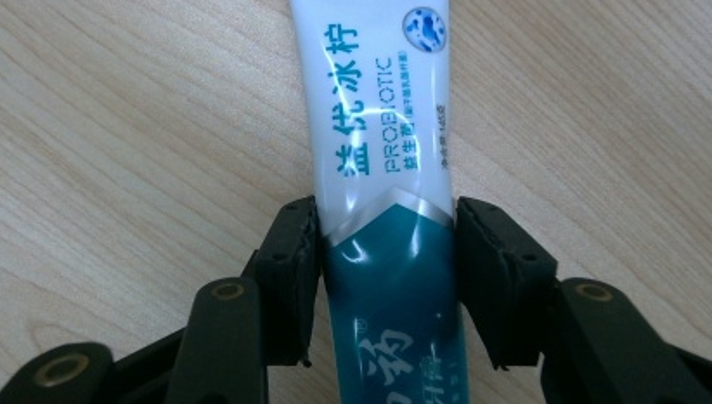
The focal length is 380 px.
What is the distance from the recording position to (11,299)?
109 millimetres

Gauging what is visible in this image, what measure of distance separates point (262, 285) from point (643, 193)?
0.376 feet

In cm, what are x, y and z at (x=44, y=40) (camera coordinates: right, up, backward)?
(-8.9, 4.6, -10.7)

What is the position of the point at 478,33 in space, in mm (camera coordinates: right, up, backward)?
(36, 49, -110)

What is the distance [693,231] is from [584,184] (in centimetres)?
3.7

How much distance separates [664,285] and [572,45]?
7.8 cm

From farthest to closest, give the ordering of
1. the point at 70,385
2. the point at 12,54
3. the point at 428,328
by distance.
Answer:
the point at 12,54 → the point at 428,328 → the point at 70,385

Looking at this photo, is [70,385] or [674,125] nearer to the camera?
[70,385]

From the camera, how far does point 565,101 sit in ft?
0.36

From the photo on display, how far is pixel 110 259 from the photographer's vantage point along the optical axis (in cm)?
10.9

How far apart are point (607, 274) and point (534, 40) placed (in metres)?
0.07

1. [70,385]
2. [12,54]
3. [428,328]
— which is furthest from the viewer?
[12,54]

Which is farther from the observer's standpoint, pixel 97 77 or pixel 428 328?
pixel 97 77

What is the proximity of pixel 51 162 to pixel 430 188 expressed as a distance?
0.354 feet

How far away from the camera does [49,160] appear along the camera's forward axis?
10.8 centimetres

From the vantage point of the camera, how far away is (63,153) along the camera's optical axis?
10.8 centimetres

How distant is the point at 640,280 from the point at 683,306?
16 millimetres

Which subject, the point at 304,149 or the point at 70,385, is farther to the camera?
the point at 304,149

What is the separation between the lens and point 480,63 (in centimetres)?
11.0

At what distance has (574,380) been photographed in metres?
0.06

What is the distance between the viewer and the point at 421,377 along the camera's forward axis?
90 millimetres

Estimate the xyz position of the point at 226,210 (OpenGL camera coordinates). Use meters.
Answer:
(-0.038, -0.003, -0.110)

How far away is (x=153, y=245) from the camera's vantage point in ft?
0.36
